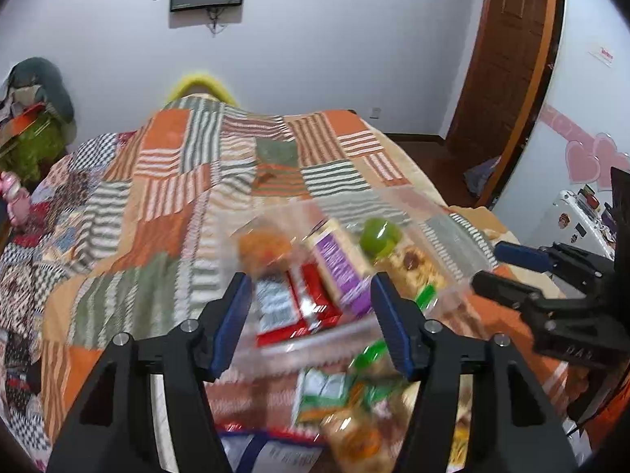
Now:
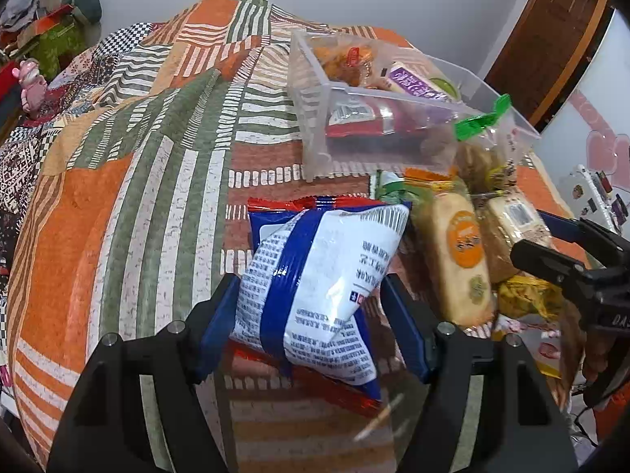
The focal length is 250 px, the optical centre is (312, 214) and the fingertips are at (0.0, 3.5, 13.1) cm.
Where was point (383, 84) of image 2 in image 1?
[311, 262]
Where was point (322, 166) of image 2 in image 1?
[259, 368]
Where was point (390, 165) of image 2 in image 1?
[317, 358]
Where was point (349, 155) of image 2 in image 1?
[281, 353]
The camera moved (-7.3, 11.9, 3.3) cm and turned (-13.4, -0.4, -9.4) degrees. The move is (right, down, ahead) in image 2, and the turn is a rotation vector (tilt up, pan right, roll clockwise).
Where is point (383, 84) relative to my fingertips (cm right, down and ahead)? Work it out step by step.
Match in image 1: (311, 262)
Lens distortion: too large to triangulate
Depth ≈ 21.8 cm
Right of the camera ≈ 7.0 cm
Down from the camera ≈ -12.9 cm
Offset = (right, down, depth) − fingertips = (7.0, -12.9, 21.8) − (0.0, 3.5, 13.1) = (7.0, -16.4, 8.7) cm
Between the fingers? no
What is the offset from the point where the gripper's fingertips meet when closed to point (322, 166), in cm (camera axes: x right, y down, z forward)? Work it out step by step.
Match in image 1: (259, 368)
Lens distortion: too large to triangulate
Depth ≈ 17.4 cm
Right of the camera = (x − centre x) × depth / focal length = (322 − 312) × 17.4 / 250 = 0.7 cm
Down from the camera = (y − centre y) × depth / focal length = (166 − 214) × 17.4 / 250 = -3.3 cm
Offset = (right, down, depth) − fingertips = (0.7, -3.3, 17.4) − (0.0, 3.5, 13.1) = (0.7, -6.8, 4.3) cm
Between the fingers? no
